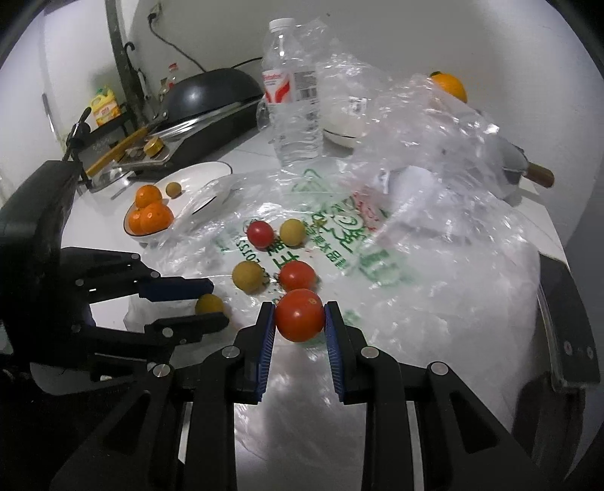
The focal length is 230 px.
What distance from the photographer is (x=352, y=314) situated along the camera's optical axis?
16.0 centimetres

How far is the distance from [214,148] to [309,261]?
39.1 centimetres

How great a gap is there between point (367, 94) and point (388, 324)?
33.4 cm

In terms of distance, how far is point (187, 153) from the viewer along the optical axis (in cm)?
37.7

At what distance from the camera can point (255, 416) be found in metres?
0.114

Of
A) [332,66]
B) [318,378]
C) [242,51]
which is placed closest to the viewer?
[318,378]

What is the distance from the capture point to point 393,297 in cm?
16.1

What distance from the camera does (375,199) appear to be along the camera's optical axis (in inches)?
7.84

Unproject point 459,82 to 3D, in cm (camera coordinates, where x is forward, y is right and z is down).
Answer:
(28.1, 31.4, -31.9)

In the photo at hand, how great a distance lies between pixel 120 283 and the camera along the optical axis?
0.129 meters

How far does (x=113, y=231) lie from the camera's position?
0.315 metres

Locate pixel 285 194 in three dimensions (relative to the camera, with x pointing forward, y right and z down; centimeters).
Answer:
(25.7, -1.4, -5.9)

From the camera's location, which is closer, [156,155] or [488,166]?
[488,166]

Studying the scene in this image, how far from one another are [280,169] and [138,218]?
0.191 metres

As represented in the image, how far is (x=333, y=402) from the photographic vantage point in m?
0.113

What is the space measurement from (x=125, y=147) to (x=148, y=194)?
0.859 feet

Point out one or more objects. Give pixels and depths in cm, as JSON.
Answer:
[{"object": "orange", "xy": [449, 85], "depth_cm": 28.7}, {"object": "stove", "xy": [217, 131], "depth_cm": 42.1}, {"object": "red tomato", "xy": [299, 314], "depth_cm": 10.8}]

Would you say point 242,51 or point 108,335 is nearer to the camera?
point 108,335
